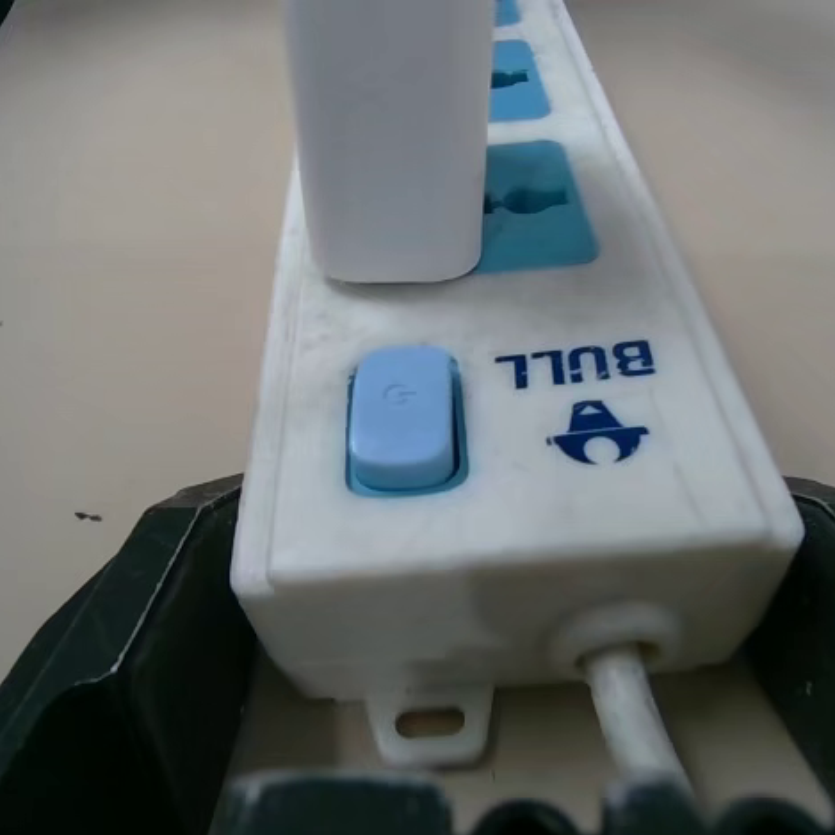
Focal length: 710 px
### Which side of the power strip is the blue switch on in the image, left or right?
left

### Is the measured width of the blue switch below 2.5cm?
yes

